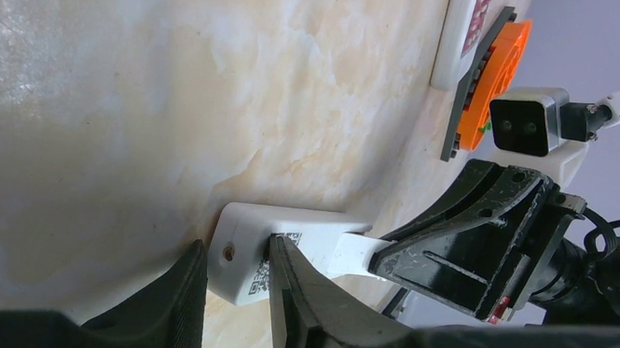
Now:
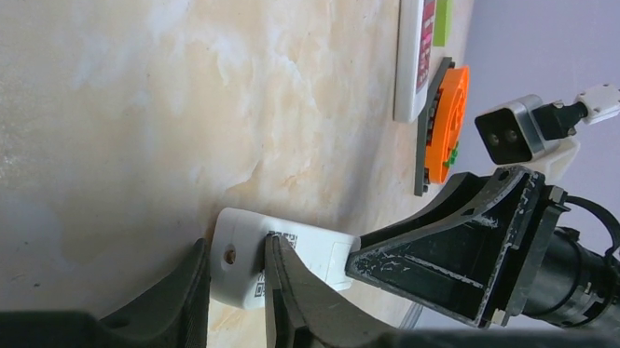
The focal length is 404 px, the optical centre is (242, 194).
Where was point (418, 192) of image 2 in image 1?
[444, 157]
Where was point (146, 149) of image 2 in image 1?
[114, 157]
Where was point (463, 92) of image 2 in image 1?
[519, 51]
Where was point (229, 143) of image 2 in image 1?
[222, 137]
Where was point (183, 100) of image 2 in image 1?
[163, 96]
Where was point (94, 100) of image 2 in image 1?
[43, 112]
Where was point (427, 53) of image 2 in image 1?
[483, 11]
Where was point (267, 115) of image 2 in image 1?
[271, 100]
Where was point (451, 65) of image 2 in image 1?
[511, 18]
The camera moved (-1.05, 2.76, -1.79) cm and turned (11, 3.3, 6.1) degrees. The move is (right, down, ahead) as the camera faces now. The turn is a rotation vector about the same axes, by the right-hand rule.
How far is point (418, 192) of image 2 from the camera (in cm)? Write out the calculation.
Match in image 1: (444, 157)
Lens distortion: small
Without the rotation = (444, 157) rotated by (-11, -3.3, -6.1) degrees = (414, 215)
Parallax in y = 215 - 192 = 23 px
Pixels from centre = 215 - 194 = 21 px
Depth = (focal length * move down - pixels from centre * move ahead) / parallax = (404 * 2.76 - 21 * (-1.79)) / 23 = (1115.04 - (-37.59)) / 23 = 1152.63 / 23 = 50.1 cm
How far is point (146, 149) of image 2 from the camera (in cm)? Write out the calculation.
Match in image 1: (114, 157)
Lens distortion: small
Without the rotation = (114, 157) rotated by (-11, -3.3, -6.1) degrees = (88, 250)
Parallax in y = 250 - 149 = 101 px
Pixels from centre = 250 - 194 = 56 px
Depth = (focal length * move down - pixels from centre * move ahead) / parallax = (404 * 2.76 - 56 * (-1.79)) / 101 = (1115.04 - (-100.24)) / 101 = 1215.28 / 101 = 12.0 cm
